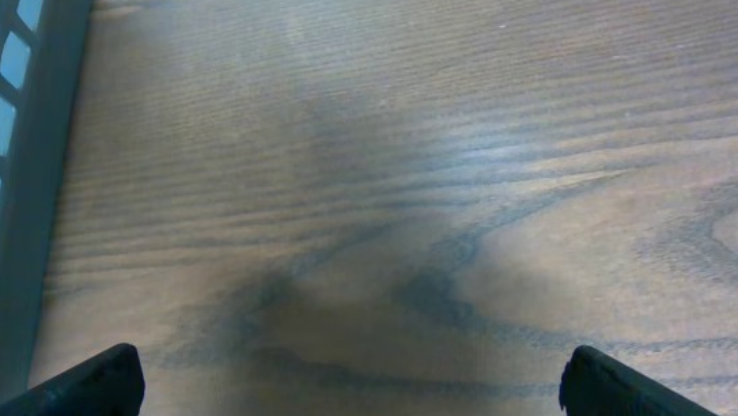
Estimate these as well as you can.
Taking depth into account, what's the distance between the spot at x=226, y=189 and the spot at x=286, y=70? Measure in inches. 3.0 inches
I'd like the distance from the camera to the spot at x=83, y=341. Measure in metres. 0.193 metres
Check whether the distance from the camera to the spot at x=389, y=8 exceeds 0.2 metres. Yes
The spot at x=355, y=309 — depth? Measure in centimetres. 19.0 centimetres
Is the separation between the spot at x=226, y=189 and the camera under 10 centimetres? No
